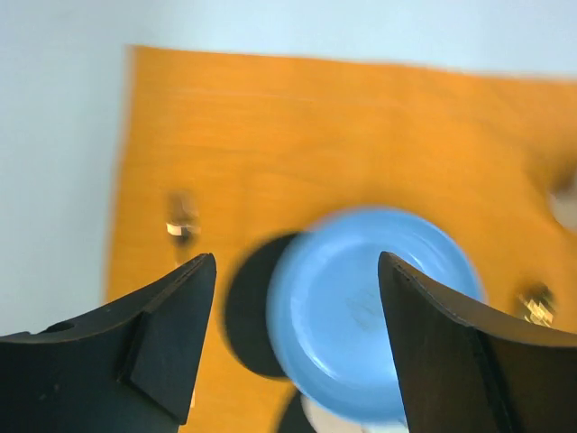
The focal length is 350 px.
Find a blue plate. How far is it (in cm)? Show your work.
Position in the image: (325, 317)
Edges: (304, 394), (421, 218)
Size in the image = √((421 - 304)² + (394 - 218)²) = 211 px
Physical size ≈ 19.7 cm
Distance = focal length × physical size / size in the image = 350 × 19.7 / 211 = 32.7 cm
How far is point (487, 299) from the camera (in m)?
0.352
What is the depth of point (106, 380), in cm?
6.6
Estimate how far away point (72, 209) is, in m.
0.361
